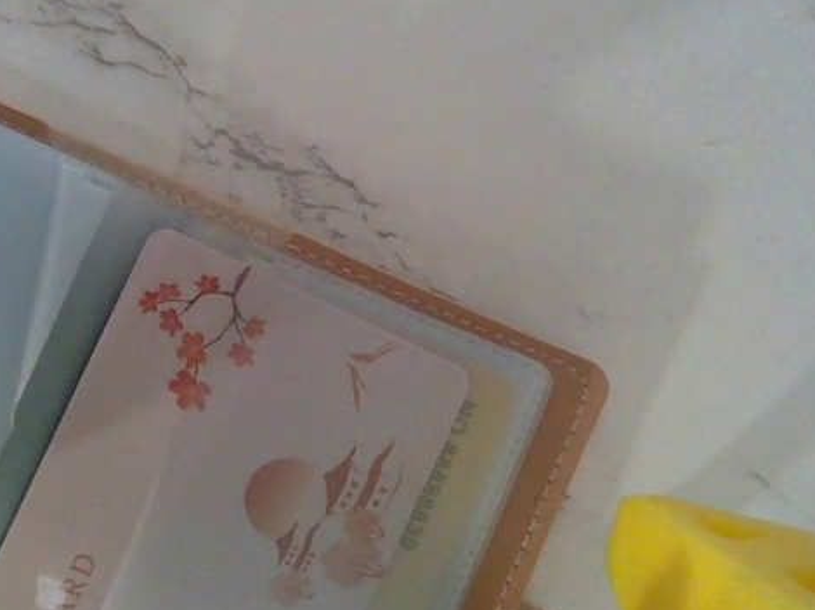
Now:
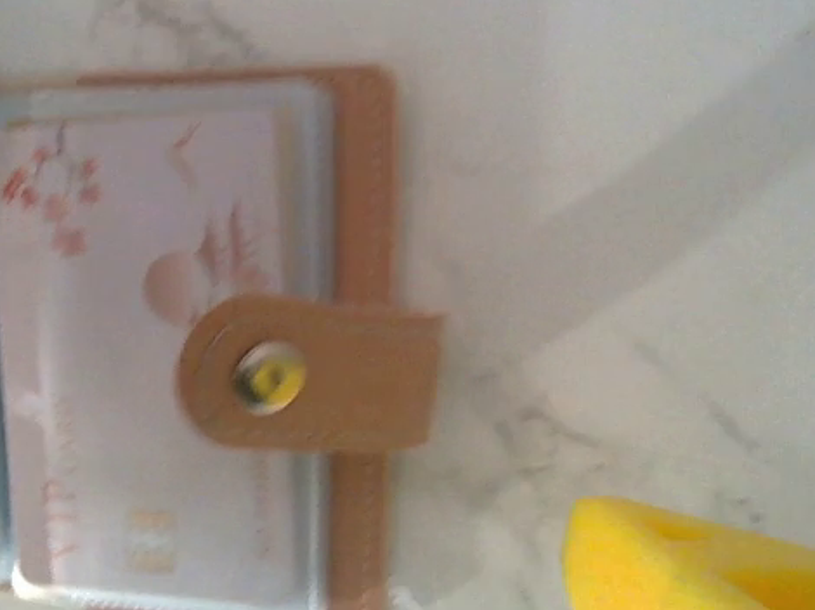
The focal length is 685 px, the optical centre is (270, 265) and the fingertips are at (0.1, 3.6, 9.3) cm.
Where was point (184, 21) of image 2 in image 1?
[290, 167]
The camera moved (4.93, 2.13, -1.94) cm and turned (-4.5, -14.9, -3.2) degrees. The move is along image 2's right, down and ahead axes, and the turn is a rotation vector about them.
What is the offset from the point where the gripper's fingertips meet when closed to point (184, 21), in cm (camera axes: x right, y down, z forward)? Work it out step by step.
Match in image 1: (290, 167)
Lens distortion: small
Without the rotation = (290, 167) rotated by (4.5, 14.9, 3.2) degrees = (483, 112)
Shift in x = 483 - 184 = 299 px
Pixels from centre = 483 - 270 = 213 px
Depth = (focal length * move right - pixels from centre * move ahead) / shift = (685 * 4.93 - 213 * (-1.94)) / 299 = (3377.05 - (-413.22)) / 299 = 3790.27 / 299 = 12.7 cm
Right of the camera = (x - centre x) * depth / focal length = (184 - 270) * 12.7 / 685 = -1.6 cm
Down from the camera = (y - centre y) * depth / focal length = (21 - 265) * 12.7 / 685 = -4.5 cm
Offset = (right, down, depth) - fingertips = (-1.6, -4.5, 12.7) - (0.1, 3.6, 9.3) = (-1.7, -8.1, 3.4) cm
Would closing now pinch that exact spot? no
